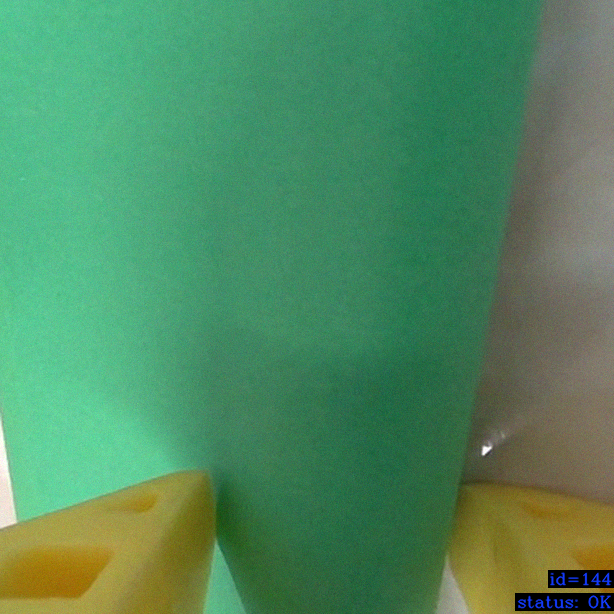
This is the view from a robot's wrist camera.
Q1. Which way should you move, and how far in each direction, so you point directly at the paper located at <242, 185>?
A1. 13 mm to the left, then 45 mm up

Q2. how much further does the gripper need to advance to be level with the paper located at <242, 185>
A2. Around 8 mm

